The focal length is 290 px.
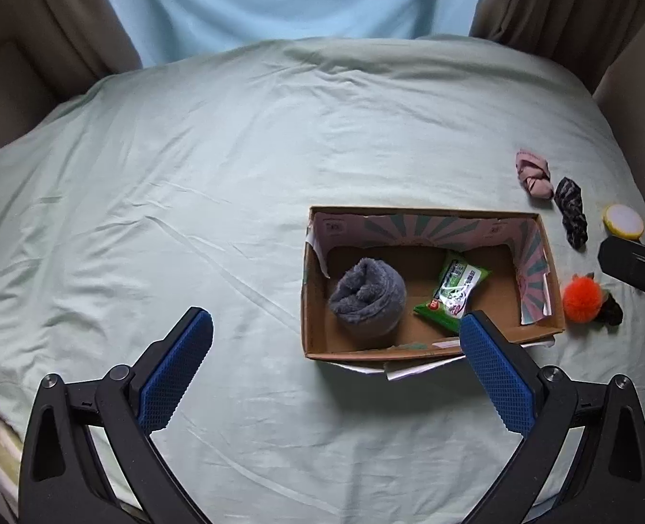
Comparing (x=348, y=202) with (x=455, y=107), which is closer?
(x=348, y=202)

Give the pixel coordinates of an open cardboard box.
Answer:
(318,317)

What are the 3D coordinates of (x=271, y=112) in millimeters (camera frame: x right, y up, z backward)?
(-104, 291, -522)

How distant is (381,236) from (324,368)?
19.0cm

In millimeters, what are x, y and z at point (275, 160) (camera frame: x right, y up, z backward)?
(-82, 173, -483)

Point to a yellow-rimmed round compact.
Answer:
[624, 222]

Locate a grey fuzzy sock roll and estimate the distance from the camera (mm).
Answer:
(368,296), 329 mm

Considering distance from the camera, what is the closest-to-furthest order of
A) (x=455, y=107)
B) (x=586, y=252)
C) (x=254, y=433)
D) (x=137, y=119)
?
(x=254, y=433)
(x=586, y=252)
(x=455, y=107)
(x=137, y=119)

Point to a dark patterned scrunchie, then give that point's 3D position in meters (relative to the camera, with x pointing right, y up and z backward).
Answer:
(571,212), at (0.436, 0.072, -0.373)

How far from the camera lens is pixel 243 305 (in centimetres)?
40.4

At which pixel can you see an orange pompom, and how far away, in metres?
[582, 298], 0.312 metres

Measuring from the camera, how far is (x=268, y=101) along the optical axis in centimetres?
53.4

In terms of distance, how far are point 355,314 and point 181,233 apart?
0.311 meters

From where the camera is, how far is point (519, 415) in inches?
2.48

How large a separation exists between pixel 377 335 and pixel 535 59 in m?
0.830

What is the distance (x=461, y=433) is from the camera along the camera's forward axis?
0.319m

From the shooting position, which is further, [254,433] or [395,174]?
[395,174]

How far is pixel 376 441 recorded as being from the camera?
32.9 centimetres

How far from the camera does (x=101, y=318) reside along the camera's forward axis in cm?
40.5

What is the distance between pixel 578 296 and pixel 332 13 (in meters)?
0.986

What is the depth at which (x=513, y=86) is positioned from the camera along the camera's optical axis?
0.503 meters

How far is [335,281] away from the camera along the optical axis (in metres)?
0.398
